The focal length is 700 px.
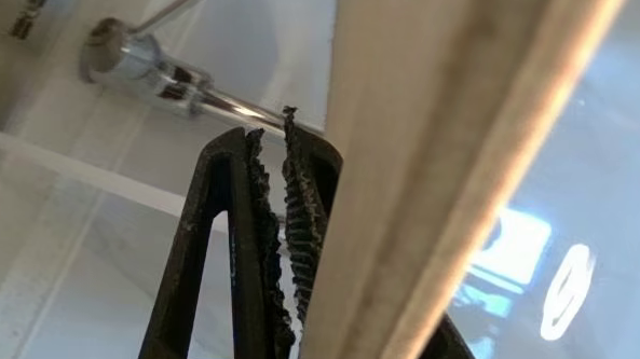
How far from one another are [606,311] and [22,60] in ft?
1.728

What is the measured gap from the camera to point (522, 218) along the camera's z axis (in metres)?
0.642

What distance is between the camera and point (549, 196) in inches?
25.69

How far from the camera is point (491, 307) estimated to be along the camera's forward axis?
620 millimetres

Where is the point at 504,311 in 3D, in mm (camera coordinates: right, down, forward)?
(152, 112, 618)

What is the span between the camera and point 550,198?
652 mm

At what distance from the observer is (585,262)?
0.631 m

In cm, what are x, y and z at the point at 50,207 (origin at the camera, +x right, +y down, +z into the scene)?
(-25.0, 2.7, 61.9)

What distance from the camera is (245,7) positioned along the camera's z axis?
2.255ft

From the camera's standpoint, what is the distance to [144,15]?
0.662 metres

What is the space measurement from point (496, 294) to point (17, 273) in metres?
0.423

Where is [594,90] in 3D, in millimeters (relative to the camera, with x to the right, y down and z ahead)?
(247, -81, 683)

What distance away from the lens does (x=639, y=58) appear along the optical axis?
69.5 centimetres

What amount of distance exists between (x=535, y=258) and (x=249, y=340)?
581mm

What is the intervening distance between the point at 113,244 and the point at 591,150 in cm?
43.9

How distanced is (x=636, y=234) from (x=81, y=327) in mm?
488

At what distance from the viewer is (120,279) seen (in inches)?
24.27
